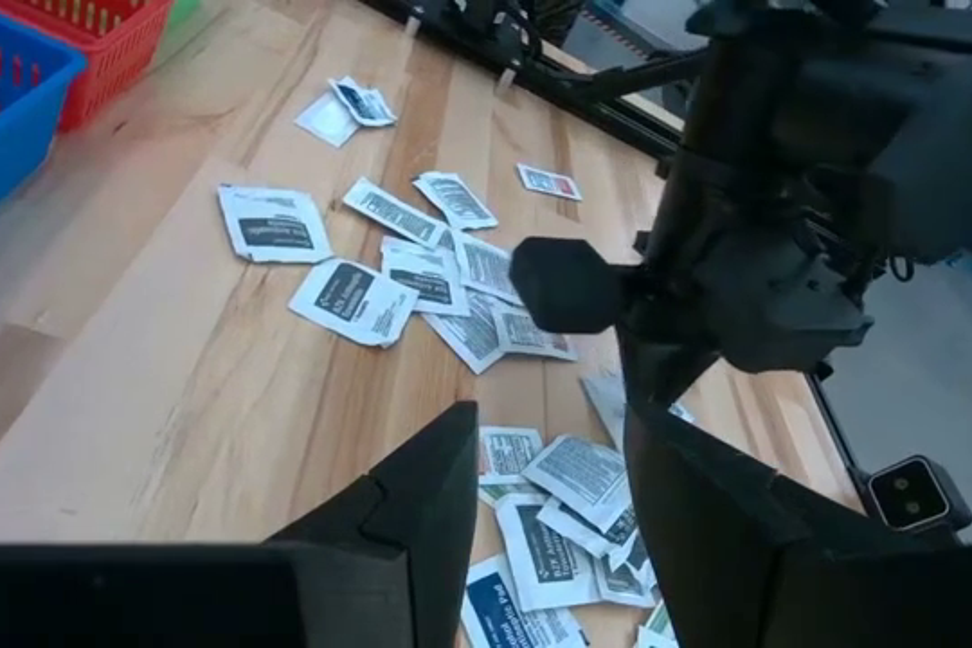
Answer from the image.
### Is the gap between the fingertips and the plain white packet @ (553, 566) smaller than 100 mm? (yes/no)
no

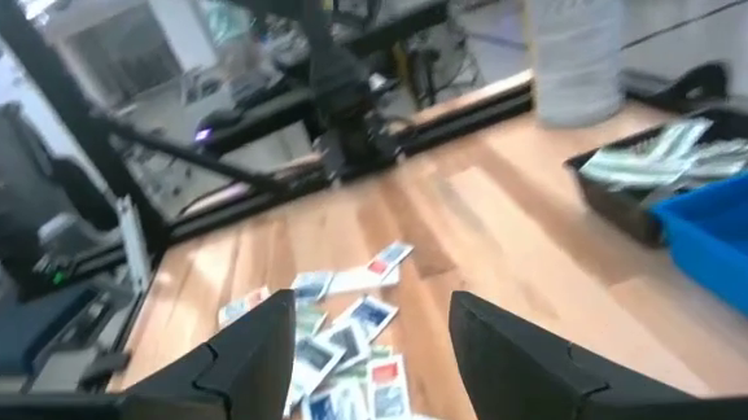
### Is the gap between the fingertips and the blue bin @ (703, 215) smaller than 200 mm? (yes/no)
no

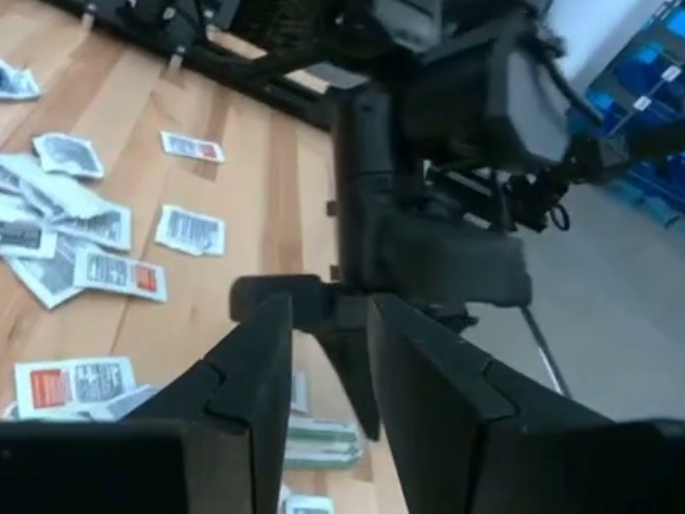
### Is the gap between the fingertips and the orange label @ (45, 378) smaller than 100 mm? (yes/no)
no

